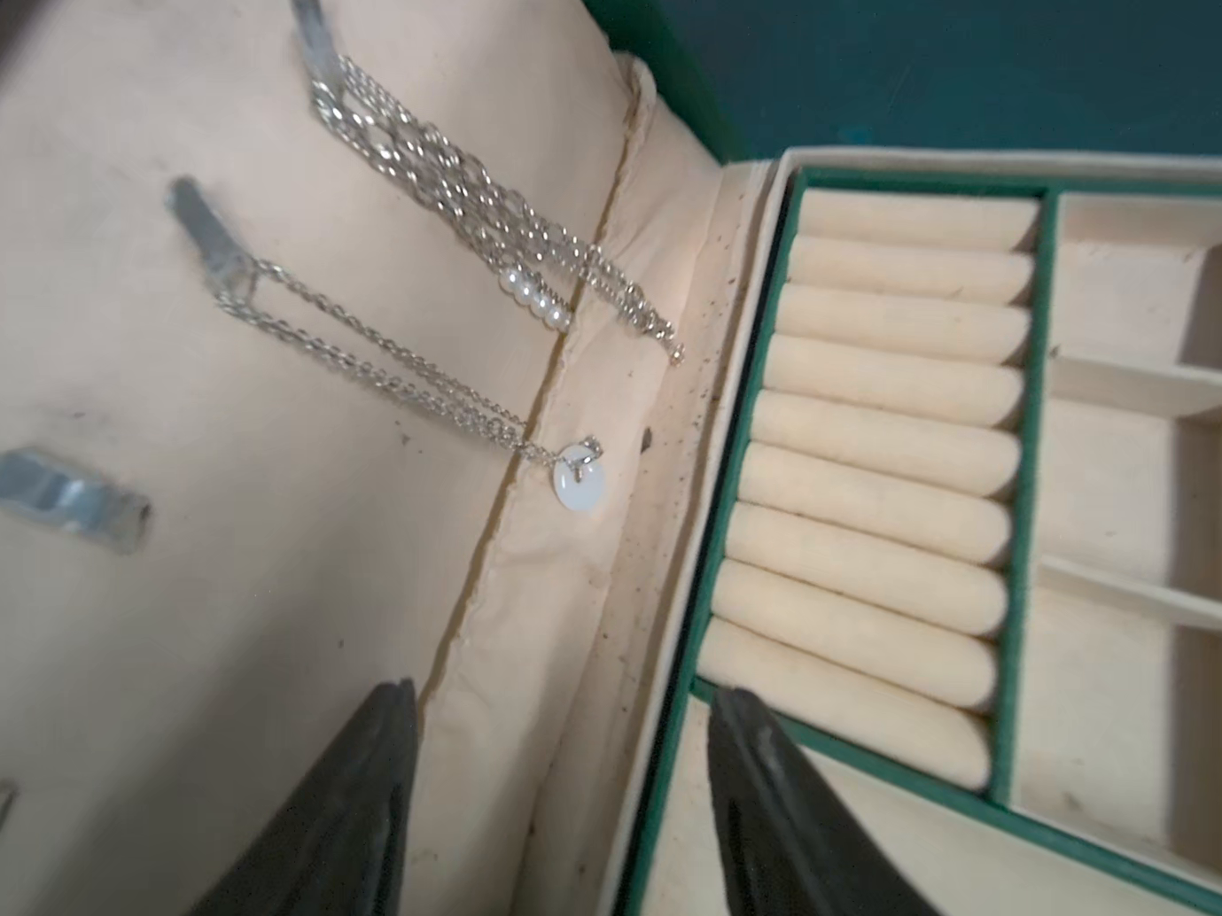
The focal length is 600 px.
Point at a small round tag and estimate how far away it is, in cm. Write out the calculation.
Location: (577, 491)
Edges: (579, 444), (579, 511)
Apparent span = 511 - 444 = 67 px
True span ~ 1.8 cm
Depth = focal length * true span / apparent span = 600 * 1.8 / 67 = 16.1 cm
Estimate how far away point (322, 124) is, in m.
0.107
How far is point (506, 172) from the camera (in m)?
0.140
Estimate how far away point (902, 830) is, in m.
0.127
